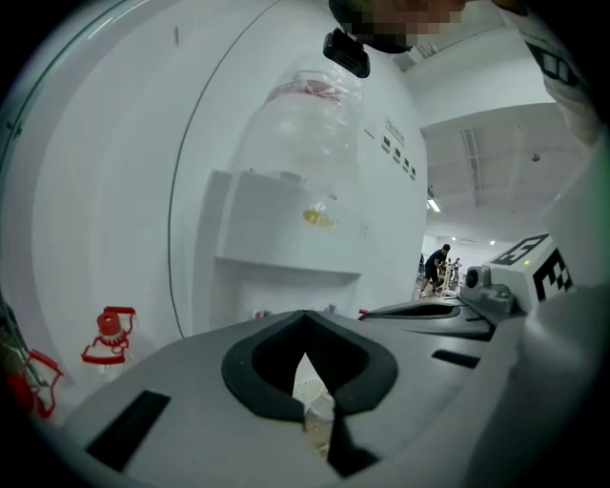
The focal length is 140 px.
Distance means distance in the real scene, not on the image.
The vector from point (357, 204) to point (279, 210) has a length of 21 inches.
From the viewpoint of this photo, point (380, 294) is 31 inches away.
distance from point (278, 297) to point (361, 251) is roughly 6 inches
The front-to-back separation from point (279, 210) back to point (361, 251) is 3 inches.
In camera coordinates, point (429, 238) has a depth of 202 inches.
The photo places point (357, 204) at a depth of 24 inches.
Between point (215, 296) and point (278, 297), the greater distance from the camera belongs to point (278, 297).
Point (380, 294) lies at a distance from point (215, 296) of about 35 inches.
